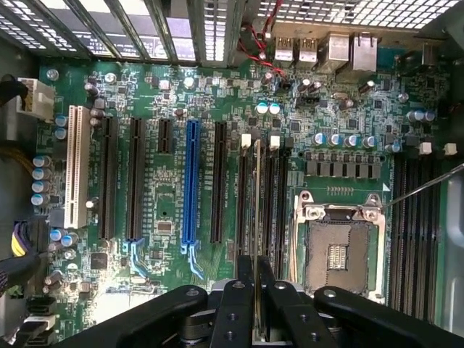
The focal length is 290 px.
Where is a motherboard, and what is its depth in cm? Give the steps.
Position in the image: (176, 170)
Opposite edges: (32, 200), (392, 189)
Apparent span = √((392 - 32)² + (200 - 189)²) = 360 px
True span ≈ 27.1 cm
Depth = focal length × true span / apparent span = 290 × 27.1 / 360 = 21.8 cm
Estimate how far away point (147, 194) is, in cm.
21.6
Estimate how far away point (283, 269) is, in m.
0.220
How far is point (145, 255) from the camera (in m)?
0.215
